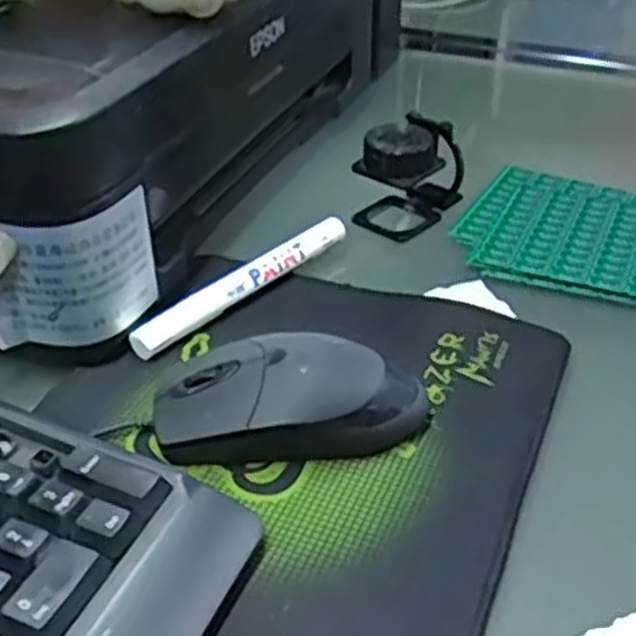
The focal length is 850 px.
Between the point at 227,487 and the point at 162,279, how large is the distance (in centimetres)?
12.6

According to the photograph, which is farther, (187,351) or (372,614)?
(187,351)

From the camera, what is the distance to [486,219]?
49.4 cm

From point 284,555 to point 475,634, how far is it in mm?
73

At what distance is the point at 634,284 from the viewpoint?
0.443 metres

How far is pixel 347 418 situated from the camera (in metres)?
0.334

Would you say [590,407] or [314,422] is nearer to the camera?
[314,422]

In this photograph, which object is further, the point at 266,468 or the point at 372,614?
the point at 266,468

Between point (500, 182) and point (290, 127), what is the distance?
0.140m

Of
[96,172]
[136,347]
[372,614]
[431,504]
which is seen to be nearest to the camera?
[372,614]

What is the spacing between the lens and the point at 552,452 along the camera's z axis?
346mm

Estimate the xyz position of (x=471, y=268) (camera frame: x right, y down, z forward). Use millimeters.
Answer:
(83, -26, 462)

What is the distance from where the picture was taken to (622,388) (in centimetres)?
38.1

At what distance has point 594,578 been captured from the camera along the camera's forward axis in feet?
0.964

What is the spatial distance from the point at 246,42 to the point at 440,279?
15.9cm

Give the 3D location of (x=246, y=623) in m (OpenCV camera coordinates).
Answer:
(-0.024, 0.103, 0.279)

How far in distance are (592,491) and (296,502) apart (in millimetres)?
117

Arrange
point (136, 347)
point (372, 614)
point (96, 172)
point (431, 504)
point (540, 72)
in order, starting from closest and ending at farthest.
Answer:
point (372, 614)
point (431, 504)
point (96, 172)
point (136, 347)
point (540, 72)

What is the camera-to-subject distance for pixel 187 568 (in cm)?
27.6

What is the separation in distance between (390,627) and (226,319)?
192 millimetres

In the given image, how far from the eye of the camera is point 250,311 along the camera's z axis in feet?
1.418

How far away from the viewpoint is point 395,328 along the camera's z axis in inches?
16.47

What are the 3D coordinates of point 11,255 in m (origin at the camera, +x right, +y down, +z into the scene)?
(-0.127, -0.026, 0.355)
